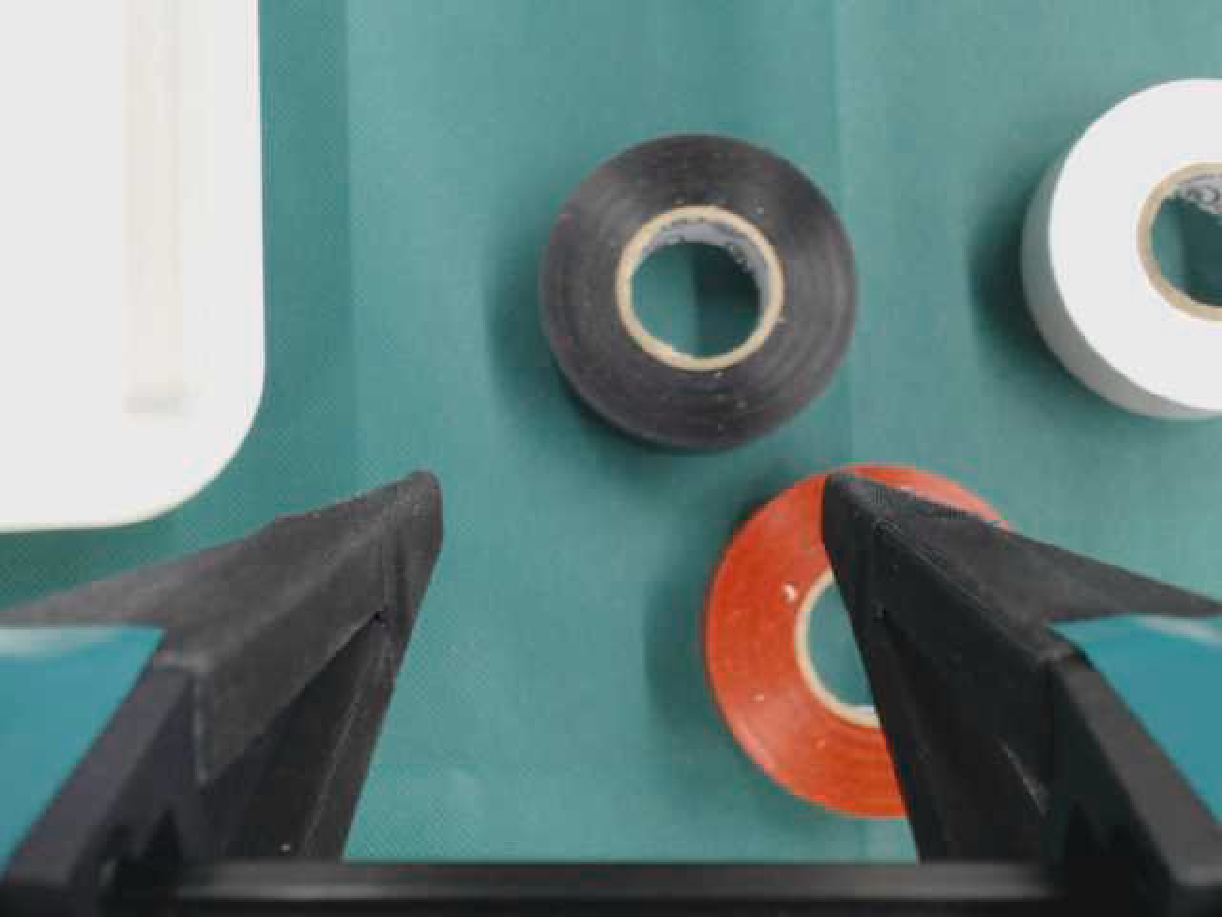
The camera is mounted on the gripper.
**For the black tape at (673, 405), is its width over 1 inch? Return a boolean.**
True

